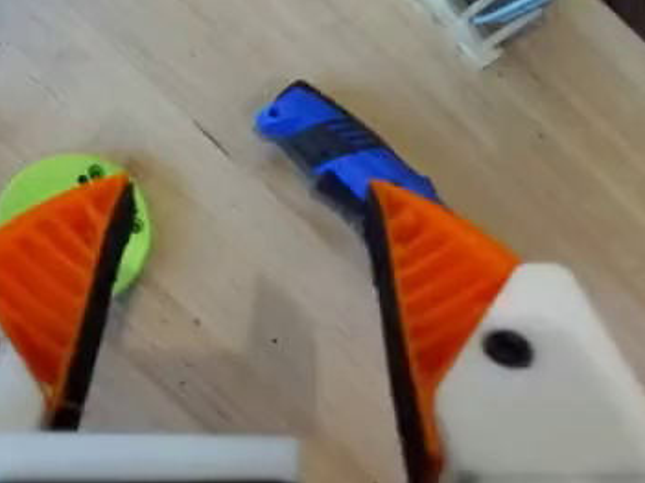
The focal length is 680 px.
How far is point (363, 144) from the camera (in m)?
0.414
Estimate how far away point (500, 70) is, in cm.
49.9
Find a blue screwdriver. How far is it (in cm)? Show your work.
Pixel: (338, 152)
Endpoints: (319, 191), (372, 131)
Span in the image = √((372 - 319)² + (191 - 131)²) = 80 px
Real span ≈ 4.9 cm
Distance = focal length × real span / span in the image = 680 × 4.9 / 80 = 41.7 cm
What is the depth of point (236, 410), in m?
0.396
